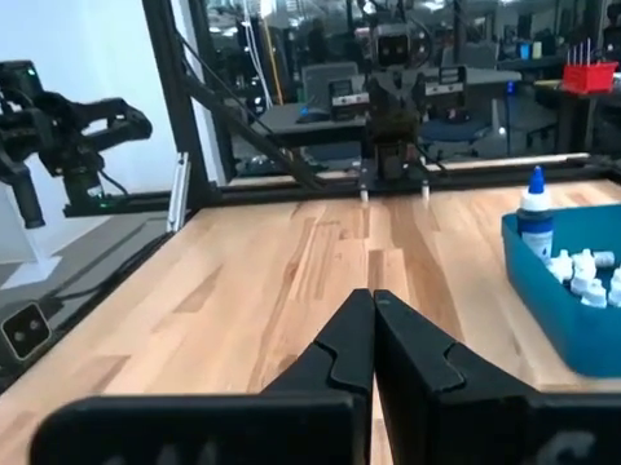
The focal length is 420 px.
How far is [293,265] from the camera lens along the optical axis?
0.546 meters

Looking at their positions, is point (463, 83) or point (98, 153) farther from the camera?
point (98, 153)

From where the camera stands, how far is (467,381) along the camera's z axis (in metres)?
0.059

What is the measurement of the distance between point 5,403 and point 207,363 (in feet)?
0.583

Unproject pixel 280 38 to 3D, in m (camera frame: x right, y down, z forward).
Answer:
(-0.246, -1.604, 3.479)

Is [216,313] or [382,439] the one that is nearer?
[382,439]

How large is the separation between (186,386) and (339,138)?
0.911 m

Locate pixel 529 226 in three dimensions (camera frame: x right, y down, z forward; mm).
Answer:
(215, -6, 399)

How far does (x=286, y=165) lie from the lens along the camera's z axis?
788mm

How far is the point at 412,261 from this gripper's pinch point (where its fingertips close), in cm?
42.0

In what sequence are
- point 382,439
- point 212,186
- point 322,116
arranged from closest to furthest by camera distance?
point 382,439 → point 212,186 → point 322,116

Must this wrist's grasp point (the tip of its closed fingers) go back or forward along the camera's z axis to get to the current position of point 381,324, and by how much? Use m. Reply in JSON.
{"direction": "back", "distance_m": 0.025}

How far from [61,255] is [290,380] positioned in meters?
3.027

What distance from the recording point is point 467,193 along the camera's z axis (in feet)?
2.347

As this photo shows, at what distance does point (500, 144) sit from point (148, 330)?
10.782 ft

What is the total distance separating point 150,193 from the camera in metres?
0.858

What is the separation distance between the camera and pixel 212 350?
15.84 inches

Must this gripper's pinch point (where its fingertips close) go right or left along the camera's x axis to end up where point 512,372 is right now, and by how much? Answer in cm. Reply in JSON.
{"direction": "right", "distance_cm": 14.2}

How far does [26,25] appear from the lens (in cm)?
233.2

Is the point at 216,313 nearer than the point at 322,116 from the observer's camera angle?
Yes

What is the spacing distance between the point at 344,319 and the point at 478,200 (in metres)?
0.652

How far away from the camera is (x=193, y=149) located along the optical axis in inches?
30.44

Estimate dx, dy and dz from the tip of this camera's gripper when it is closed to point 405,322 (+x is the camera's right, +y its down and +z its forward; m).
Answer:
(0.002, -0.001, -0.026)

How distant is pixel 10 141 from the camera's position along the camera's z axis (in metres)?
0.657

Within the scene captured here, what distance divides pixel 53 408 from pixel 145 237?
0.386 meters

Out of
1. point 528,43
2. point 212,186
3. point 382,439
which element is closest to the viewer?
point 382,439

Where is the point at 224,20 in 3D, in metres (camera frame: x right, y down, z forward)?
(-0.700, -1.741, 3.474)
